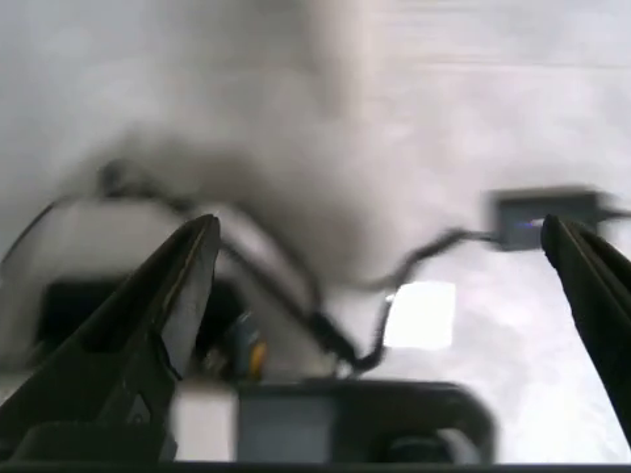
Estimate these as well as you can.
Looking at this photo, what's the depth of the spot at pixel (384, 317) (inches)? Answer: 32.3 inches.
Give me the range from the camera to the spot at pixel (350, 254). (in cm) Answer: 81.5 centimeters.
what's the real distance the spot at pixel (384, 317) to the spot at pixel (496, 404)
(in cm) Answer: 27.5 centimeters.
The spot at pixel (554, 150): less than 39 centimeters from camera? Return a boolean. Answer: False
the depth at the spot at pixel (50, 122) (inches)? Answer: 33.3 inches.
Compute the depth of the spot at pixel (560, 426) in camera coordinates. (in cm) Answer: 79.9 centimeters.
